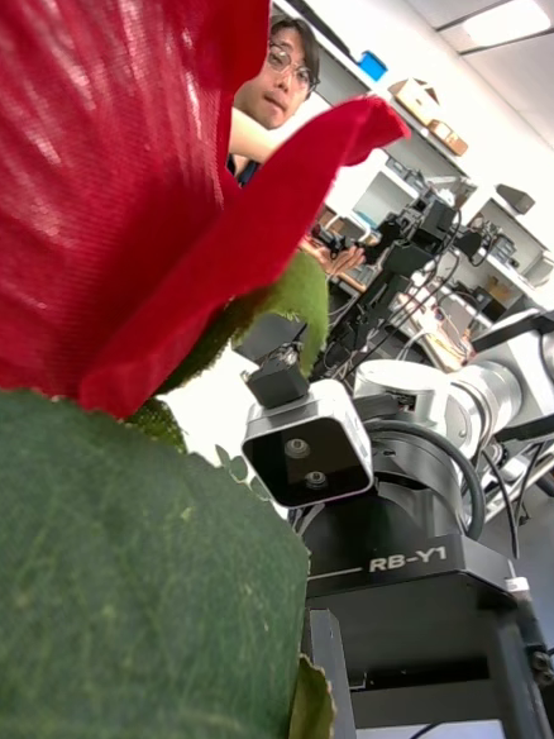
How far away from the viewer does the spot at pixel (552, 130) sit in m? 4.83 m
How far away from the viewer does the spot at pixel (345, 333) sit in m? 0.95 m
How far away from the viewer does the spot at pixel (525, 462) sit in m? 2.14 m
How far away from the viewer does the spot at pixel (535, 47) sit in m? 3.91 m
